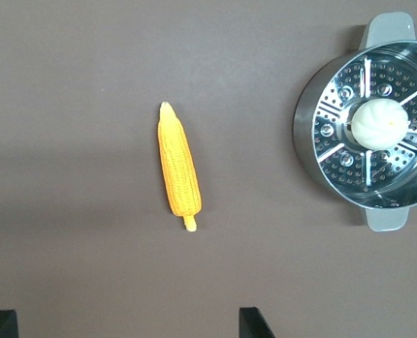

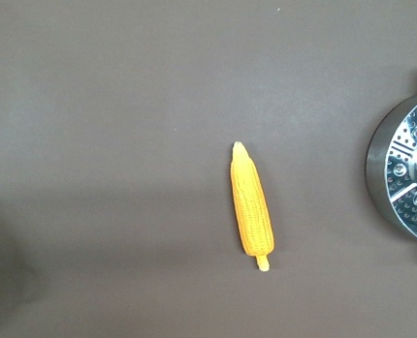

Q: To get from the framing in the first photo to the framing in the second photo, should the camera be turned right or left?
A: left
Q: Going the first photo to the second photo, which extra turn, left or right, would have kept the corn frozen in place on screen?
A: right
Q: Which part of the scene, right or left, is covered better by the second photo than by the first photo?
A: left
